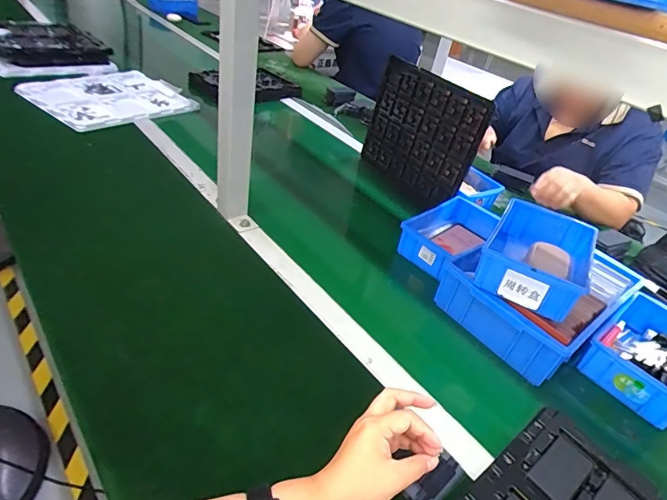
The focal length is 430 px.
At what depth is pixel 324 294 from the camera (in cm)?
68.1

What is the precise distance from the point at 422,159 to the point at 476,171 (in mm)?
159

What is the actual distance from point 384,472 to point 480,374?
0.344 meters

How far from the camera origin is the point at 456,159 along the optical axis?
85.9 centimetres

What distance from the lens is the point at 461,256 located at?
2.139ft

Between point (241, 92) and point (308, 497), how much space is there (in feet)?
1.750

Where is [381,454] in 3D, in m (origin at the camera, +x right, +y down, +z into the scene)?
(0.042, 0.179, 0.374)

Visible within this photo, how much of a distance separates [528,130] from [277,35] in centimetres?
142.6

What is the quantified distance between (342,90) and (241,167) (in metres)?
0.787

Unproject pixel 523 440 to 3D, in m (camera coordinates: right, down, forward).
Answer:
(0.219, 0.219, 0.492)

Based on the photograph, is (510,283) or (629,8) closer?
(629,8)

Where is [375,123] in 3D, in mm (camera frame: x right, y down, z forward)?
(101, -305, 1024)

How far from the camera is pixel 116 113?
1.031 m

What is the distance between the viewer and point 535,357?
22.31 inches

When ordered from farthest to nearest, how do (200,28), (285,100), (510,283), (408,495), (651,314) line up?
(200,28)
(285,100)
(651,314)
(510,283)
(408,495)

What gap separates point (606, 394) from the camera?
59.6 centimetres

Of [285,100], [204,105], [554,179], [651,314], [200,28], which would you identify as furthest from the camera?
[200,28]

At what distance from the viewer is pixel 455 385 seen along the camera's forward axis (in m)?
0.694

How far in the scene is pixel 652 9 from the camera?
0.268m

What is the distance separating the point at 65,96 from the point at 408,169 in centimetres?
81.5

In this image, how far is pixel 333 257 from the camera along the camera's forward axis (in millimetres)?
1208

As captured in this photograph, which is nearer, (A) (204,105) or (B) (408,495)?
(B) (408,495)

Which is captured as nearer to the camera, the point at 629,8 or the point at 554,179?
the point at 629,8
